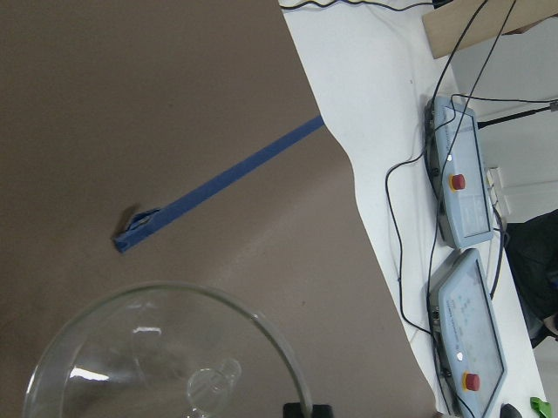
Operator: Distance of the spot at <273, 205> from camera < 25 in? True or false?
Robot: True.
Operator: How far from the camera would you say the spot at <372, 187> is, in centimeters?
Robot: 62.2 cm.
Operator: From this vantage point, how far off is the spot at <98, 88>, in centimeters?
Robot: 22.6 cm.
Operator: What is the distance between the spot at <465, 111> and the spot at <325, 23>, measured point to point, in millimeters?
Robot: 403 mm.
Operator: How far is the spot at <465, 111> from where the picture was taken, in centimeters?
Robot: 82.9 cm.
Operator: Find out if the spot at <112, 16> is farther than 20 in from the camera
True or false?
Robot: False.
